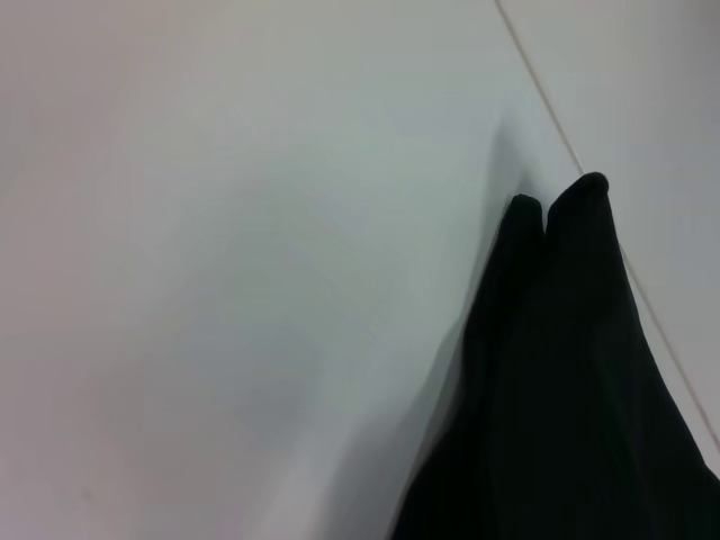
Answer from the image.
Point (687, 342) is at a depth of 427mm.
The shirt @ (563, 372) has a depth from the camera of 251mm.
In this image, the depth of point (585, 179) is roughly 266mm.
